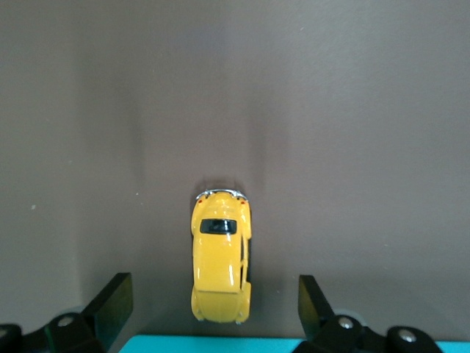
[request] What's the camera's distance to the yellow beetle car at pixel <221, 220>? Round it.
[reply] 8 in.
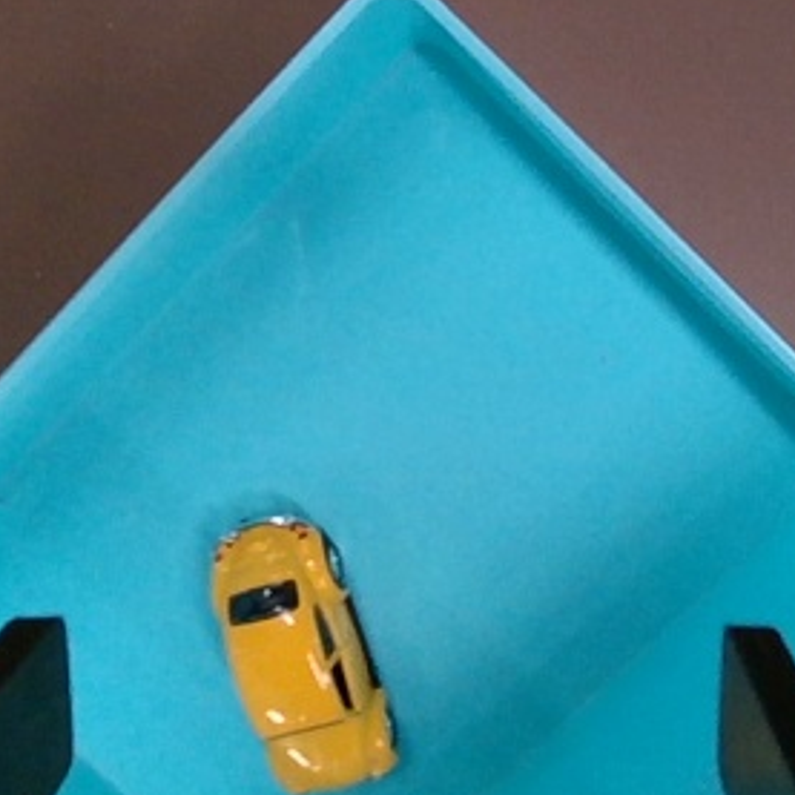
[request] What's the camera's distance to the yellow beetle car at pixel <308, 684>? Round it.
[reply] 16 in.
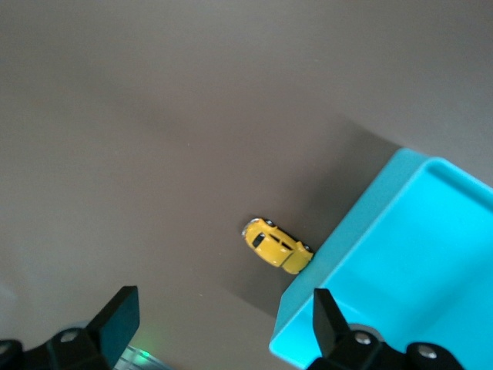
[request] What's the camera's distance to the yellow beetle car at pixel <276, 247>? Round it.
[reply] 17 in.
